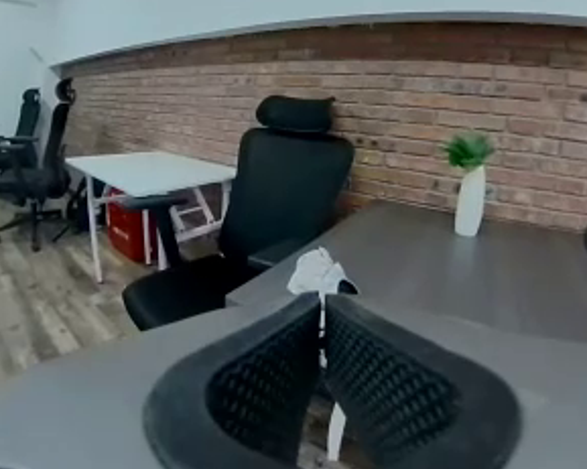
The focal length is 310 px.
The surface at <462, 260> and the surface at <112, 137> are 2.61 m apart.
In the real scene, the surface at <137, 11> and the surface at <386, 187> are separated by 1.92 m, point to point.
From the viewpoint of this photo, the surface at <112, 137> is 2.27 m away.
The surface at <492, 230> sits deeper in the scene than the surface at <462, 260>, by 0.17 m.
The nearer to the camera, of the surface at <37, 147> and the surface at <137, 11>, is the surface at <137, 11>.
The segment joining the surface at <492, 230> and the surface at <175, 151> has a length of 1.73 m.
